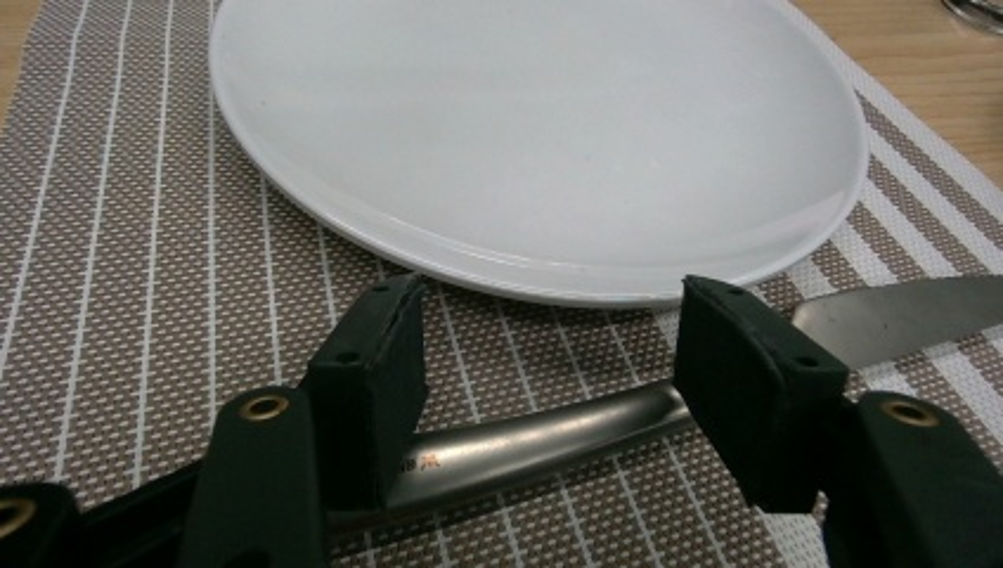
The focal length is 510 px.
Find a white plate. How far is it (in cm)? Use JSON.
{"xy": [573, 150], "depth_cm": 15.5}
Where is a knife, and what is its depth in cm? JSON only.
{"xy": [871, 325], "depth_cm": 13.2}
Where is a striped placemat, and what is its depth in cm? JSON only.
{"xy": [183, 285], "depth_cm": 11.8}
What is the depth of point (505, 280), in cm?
10.7
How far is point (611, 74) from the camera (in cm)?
18.1
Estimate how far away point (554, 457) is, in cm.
10.0
